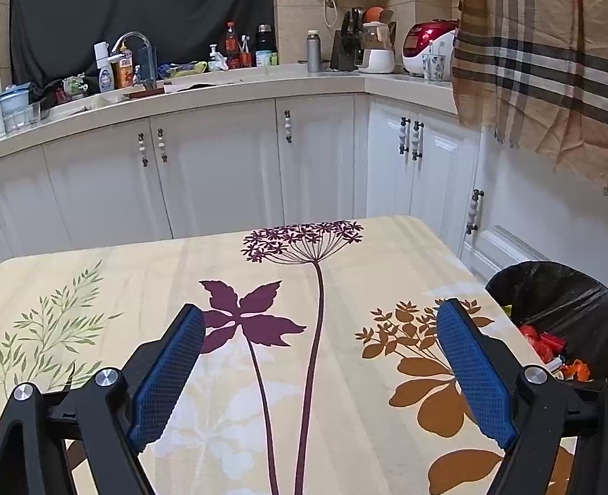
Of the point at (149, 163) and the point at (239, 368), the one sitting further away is the point at (149, 163).
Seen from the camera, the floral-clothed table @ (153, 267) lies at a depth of 41.6 centimeters.
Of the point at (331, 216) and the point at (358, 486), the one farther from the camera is the point at (331, 216).
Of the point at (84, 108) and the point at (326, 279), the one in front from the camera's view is the point at (326, 279).
